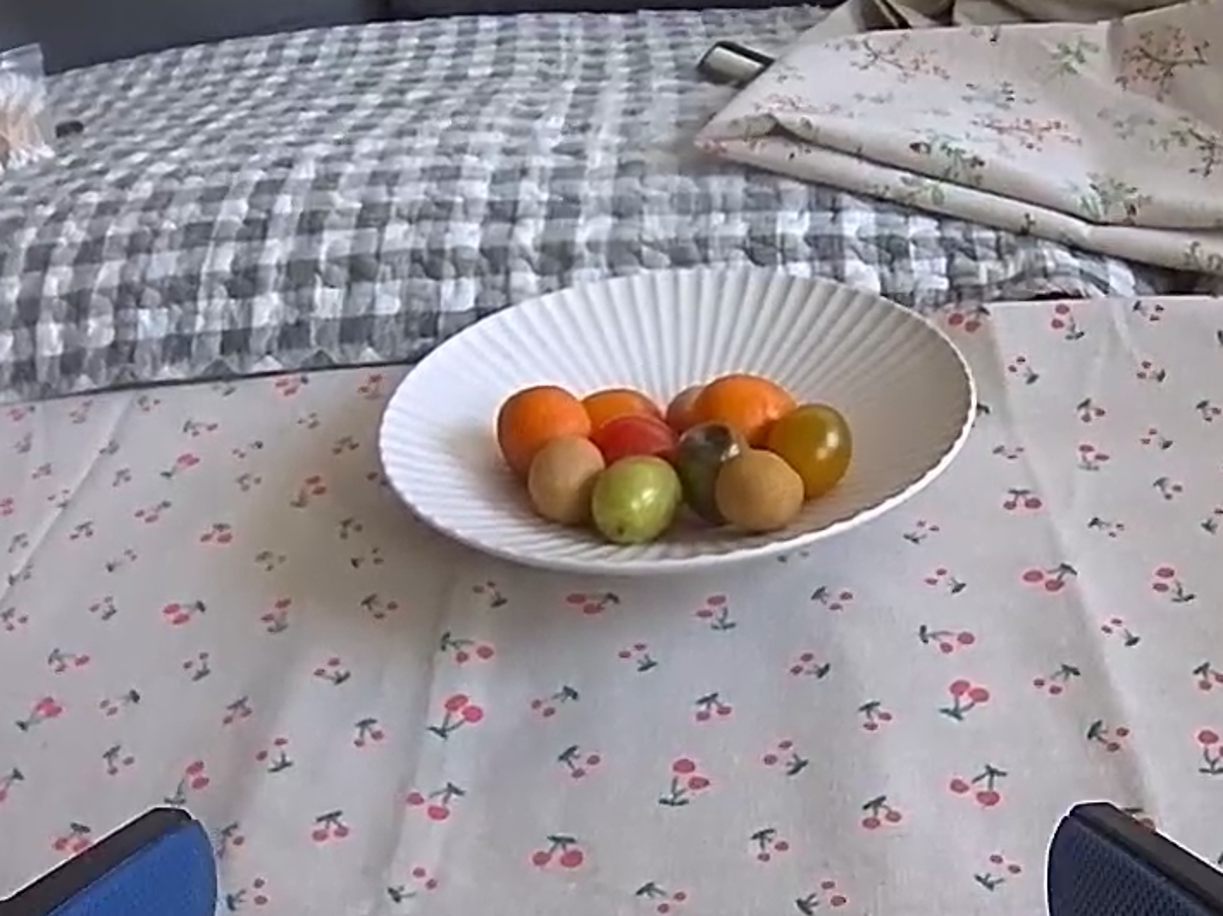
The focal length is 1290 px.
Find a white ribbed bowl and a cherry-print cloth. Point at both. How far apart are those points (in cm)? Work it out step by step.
White ribbed bowl: at (867, 355), depth ~ 50.7 cm
Cherry-print cloth: at (579, 868), depth ~ 34.1 cm
Offset across the image ~ 19.2 cm
Depth offset = 50.7 - 34.1 = 16.6 cm
Total distance = sqrt(offset across the image**2 + depth offset**2) = sqrt(19.2**2 + 16.6**2) = 25.4 cm
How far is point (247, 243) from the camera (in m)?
0.620
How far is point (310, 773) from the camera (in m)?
0.380
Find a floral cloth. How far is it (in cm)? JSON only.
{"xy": [1153, 138], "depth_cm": 62.3}
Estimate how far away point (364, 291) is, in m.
0.601
